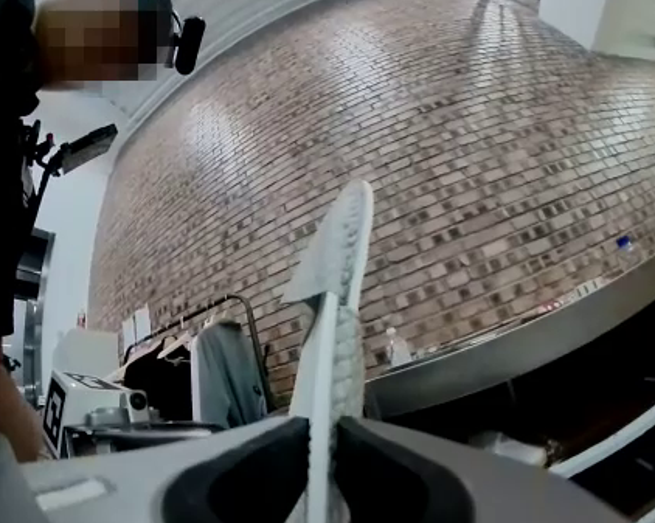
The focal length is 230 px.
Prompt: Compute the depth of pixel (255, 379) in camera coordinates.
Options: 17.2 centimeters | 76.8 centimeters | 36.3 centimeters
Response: 76.8 centimeters

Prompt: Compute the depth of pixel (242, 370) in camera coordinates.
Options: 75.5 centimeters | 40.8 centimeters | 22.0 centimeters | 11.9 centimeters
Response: 75.5 centimeters

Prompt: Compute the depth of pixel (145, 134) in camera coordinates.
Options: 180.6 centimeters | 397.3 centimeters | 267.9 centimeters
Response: 267.9 centimeters

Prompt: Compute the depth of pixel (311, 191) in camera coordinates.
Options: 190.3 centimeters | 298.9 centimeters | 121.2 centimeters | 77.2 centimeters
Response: 121.2 centimeters

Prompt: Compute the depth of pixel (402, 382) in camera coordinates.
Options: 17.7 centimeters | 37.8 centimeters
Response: 37.8 centimeters

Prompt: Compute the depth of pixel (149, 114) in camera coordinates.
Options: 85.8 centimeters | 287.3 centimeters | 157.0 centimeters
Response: 287.3 centimeters

